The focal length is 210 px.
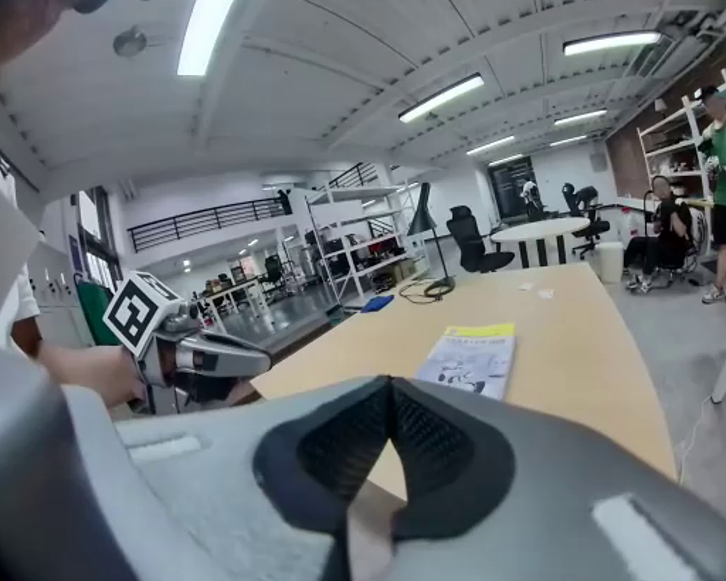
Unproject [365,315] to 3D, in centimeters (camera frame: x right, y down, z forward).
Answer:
(0.9, 11.5, 99.3)

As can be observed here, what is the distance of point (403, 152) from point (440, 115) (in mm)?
1541

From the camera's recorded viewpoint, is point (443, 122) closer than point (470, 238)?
No

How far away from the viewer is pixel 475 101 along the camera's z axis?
2499 millimetres

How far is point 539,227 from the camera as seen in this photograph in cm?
166.7

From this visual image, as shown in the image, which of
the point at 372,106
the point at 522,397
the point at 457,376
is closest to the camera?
the point at 522,397

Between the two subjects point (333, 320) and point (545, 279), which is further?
point (333, 320)

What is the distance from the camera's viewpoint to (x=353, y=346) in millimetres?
738

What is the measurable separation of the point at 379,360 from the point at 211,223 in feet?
28.160

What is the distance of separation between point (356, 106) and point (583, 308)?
3.278 m

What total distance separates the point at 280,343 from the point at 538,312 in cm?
277.0

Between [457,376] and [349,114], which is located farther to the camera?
[349,114]

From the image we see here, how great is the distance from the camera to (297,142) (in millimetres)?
2789

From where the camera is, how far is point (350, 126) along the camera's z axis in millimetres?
2588

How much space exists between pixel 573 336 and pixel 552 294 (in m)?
0.257

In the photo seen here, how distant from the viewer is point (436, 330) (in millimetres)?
647

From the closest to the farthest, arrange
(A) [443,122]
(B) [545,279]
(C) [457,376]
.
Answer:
(C) [457,376] < (B) [545,279] < (A) [443,122]

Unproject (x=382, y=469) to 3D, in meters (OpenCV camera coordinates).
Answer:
(0.022, 0.274, 0.278)

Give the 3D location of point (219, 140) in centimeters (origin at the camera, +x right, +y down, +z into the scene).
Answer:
(-188.0, -182.9, 212.7)

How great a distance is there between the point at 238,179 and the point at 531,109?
9.327 meters

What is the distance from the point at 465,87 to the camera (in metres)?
1.638

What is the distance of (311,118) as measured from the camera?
238.9 cm

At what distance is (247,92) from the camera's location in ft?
5.160
